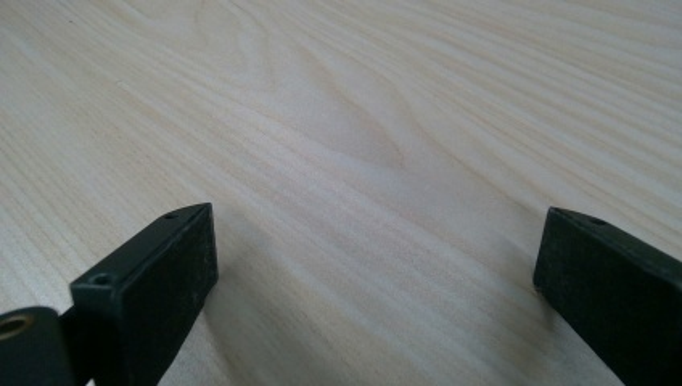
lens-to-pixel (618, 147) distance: 0.120 m
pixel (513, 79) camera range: 0.134 m
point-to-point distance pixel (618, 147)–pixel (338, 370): 0.118 m
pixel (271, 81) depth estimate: 0.133 m
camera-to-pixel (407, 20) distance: 0.150 m
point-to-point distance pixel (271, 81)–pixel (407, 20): 0.066 m
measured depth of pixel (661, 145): 0.120 m
